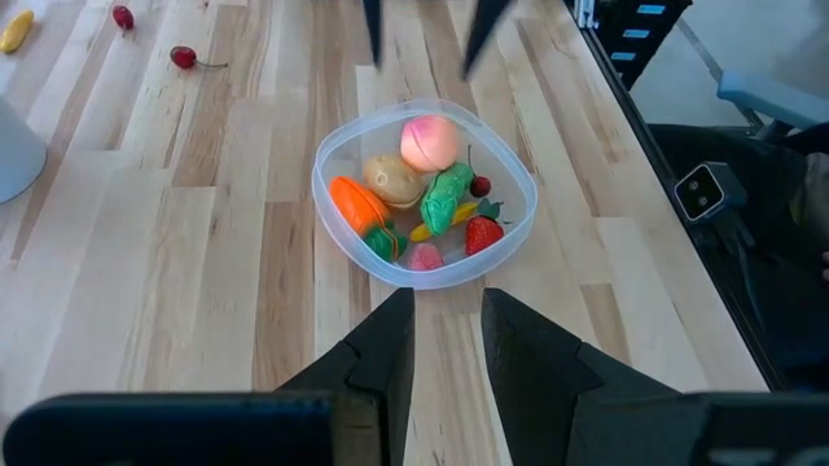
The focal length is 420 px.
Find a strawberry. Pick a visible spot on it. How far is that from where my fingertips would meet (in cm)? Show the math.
Where the fingertips would meet: pixel (456, 310), depth: about 11.0 cm
Strawberry: pixel (485, 232), depth: about 34.7 cm
Ahead = object depth - fingertip depth = 34.7 - 11.0 = 23.7 cm
Right of the fingertips: about 4.5 cm
Down from the fingertips: about -2.3 cm
Distance = sqrt(ahead^2 + right^2 + down^2) = sqrt(23.7^2 + 4.5^2 + (-2.3)^2) = 24.2 cm
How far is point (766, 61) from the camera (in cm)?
233.6
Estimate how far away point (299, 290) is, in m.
0.336
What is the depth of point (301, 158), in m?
0.409
